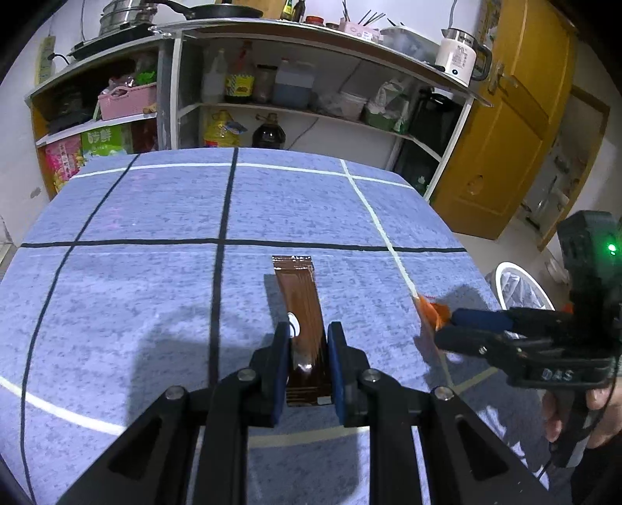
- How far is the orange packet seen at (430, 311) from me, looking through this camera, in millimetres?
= 186
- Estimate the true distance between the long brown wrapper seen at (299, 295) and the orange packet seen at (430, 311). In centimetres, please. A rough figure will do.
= 12
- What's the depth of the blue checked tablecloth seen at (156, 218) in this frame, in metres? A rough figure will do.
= 0.20
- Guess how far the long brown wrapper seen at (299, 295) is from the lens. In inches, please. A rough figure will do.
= 5
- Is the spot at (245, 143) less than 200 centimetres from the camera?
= Yes.
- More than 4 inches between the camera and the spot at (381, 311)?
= Yes.
